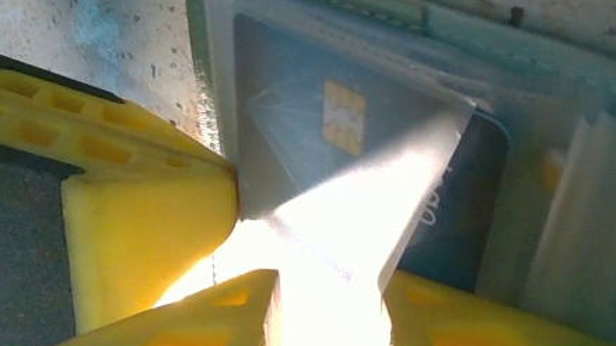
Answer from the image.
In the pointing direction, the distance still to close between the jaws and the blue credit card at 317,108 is 1.1cm.
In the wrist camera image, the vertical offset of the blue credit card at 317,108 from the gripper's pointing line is 3.0cm up.
